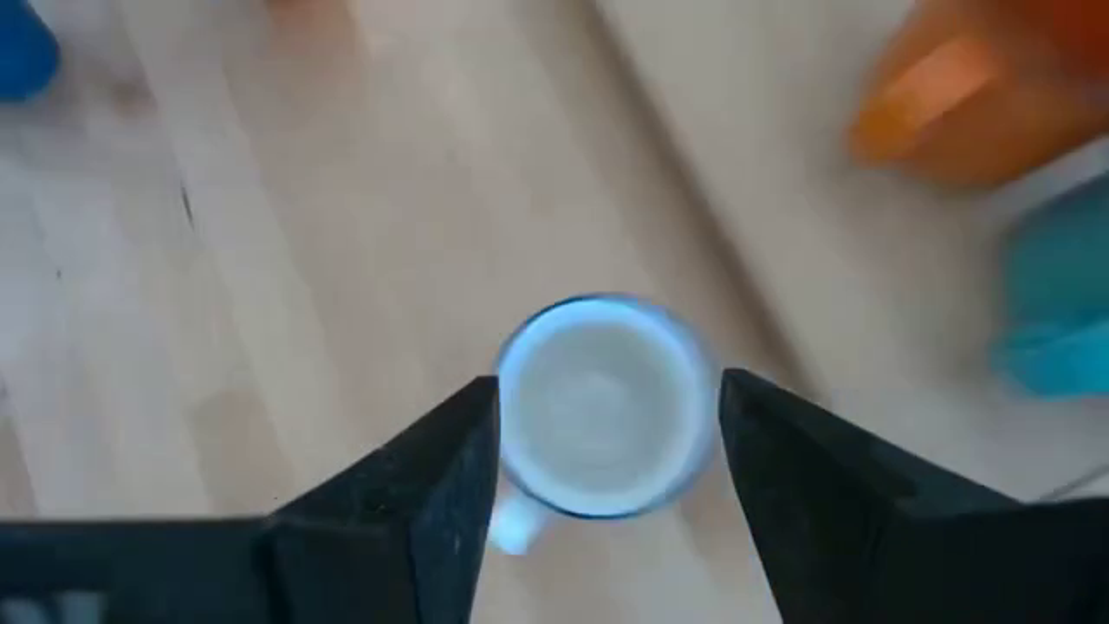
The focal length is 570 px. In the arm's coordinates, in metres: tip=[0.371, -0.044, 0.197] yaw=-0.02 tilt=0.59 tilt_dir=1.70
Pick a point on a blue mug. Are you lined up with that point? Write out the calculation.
Blue mug: at (1052, 347)
Going straight down, the gripper lands at: (610, 431)
Error right in the picture ≈ 0.168 m
Error up in the picture ≈ 0.029 m
Picture right, in the arm's axes = (cos(yaw), sin(yaw)) = (cos(-0.02), sin(-0.02)) = (1.000, -0.020)
Picture up, in the arm's axes = (-sin(yaw), cos(yaw)) = (0.020, 1.000)
Move = error right × picture right + error up × picture up = 0.168 × (1.000, -0.020) + 0.029 × (0.020, 1.000) = (0.169, 0.026) m
Goal = tip + move = (0.371, -0.044) + (0.169, 0.026) = (0.540, -0.018) m
Distance to move = √(0.169² + 0.026²) = 0.171 m
Lined up (within 0.02 m)? 0.171 ≥ 0.02, so no
